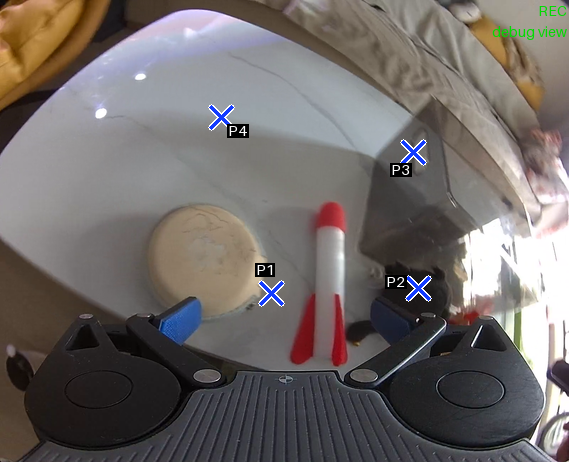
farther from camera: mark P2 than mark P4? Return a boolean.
false
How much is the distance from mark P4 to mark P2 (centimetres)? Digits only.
31
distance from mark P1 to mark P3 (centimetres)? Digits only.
23
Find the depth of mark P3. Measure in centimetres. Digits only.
28
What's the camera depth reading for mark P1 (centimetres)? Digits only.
25
